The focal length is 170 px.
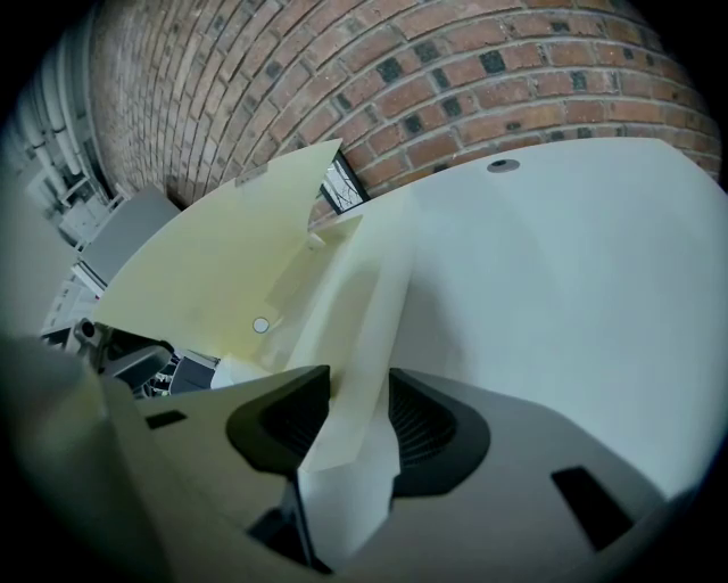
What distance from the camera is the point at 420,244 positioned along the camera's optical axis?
224 mm

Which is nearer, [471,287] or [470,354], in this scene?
[470,354]

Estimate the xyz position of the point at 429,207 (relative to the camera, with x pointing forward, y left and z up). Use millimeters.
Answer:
(262, -116, 133)

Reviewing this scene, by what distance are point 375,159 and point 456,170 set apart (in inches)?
7.14

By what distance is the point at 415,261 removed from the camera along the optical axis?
211mm

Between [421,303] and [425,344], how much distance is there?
44 mm

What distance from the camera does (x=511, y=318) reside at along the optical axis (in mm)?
110

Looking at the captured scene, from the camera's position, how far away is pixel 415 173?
1.138ft

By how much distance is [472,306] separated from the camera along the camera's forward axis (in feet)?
0.45

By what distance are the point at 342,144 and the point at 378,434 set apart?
1.651ft

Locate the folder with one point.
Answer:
(228, 261)

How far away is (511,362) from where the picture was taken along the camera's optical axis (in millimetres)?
94

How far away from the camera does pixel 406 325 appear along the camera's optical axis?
16.8 cm

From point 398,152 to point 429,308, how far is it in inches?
13.94

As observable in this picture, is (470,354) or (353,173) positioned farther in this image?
(353,173)

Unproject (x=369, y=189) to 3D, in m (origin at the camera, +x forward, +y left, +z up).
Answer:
(0.414, -0.023, 0.255)

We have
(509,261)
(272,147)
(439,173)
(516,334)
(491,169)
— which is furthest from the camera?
(272,147)

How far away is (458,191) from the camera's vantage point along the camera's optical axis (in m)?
0.24
